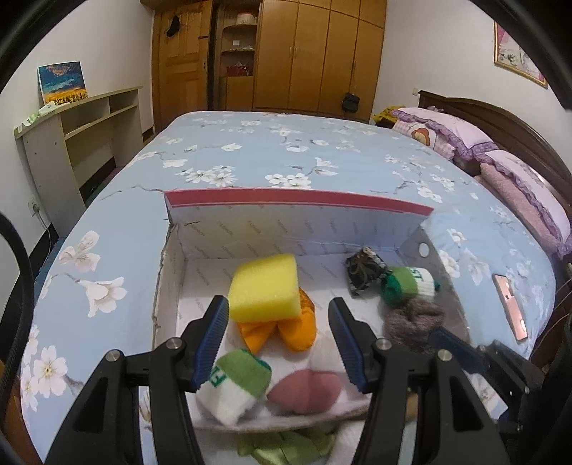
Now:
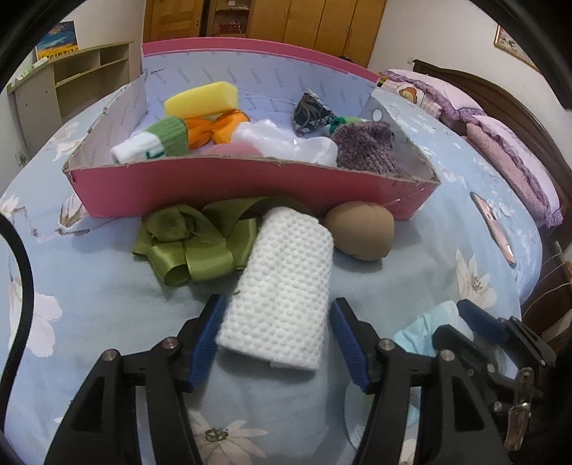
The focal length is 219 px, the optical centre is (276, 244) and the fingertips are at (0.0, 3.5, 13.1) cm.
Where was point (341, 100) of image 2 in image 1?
[391, 234]
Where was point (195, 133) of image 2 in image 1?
[263, 336]
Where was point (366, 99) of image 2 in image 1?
[414, 229]
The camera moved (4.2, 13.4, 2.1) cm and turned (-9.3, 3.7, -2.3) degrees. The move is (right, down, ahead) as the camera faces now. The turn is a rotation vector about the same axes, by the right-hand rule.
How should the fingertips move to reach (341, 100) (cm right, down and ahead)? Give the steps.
Same point in image 1: (391, 234)
Lens distortion: too large to triangulate
Estimated depth ≈ 22.2 cm
Right of the camera ≈ 8.1 cm
Down from the camera ≈ -18.0 cm
Offset = (right, down, depth) − fingertips = (8.1, -18.0, 22.2) − (0.0, 3.5, 13.1) = (8.1, -21.5, 9.1) cm
Between the fingers? no
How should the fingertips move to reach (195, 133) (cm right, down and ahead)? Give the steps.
Same point in image 1: (263, 336)
Lens distortion: too large to triangulate
Estimated depth ≈ 15.3 cm
Right of the camera ≈ -6.6 cm
Down from the camera ≈ -9.0 cm
Offset = (right, down, depth) − fingertips = (-6.6, -9.0, 15.3) − (0.0, 3.5, 13.1) = (-6.6, -12.5, 2.2) cm
Between the fingers? no
